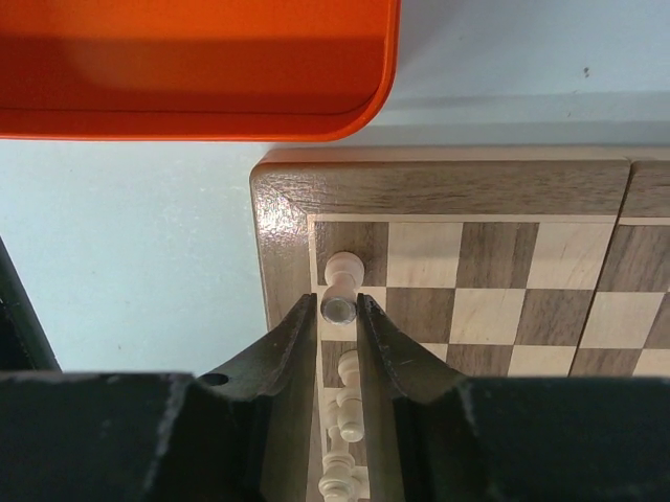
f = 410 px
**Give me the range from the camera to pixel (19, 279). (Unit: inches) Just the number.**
8.9

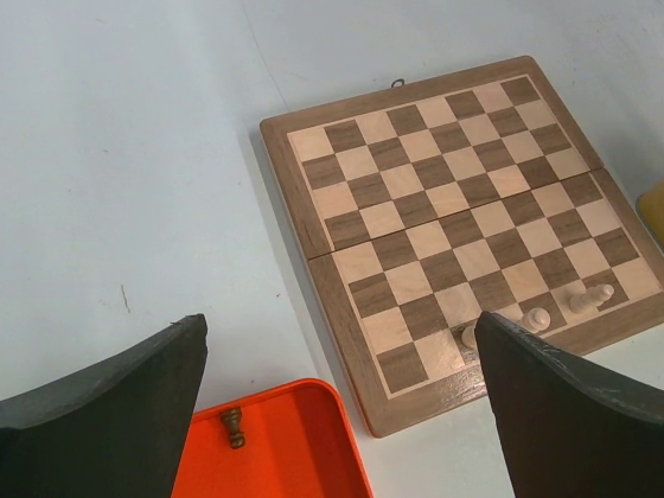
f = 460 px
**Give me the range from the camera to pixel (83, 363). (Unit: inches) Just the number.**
13.9

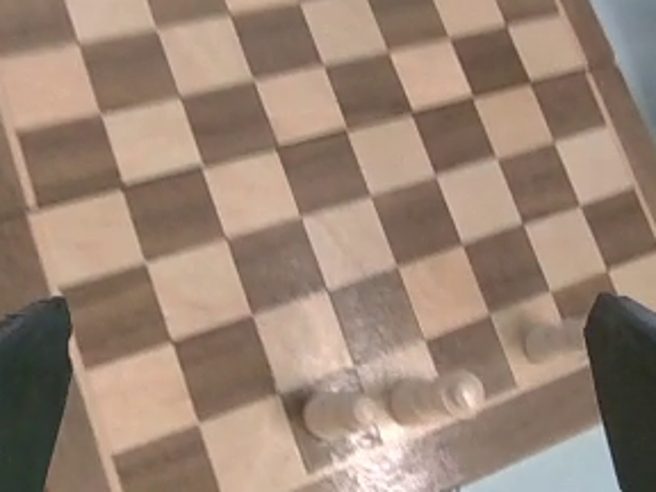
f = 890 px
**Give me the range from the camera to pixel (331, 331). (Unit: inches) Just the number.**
13.2

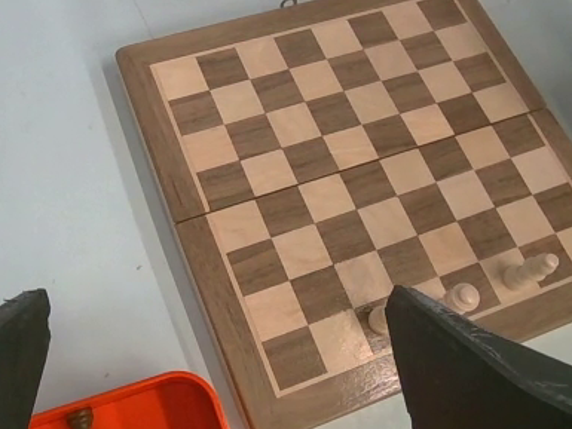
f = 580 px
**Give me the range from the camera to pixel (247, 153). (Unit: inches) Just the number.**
15.3

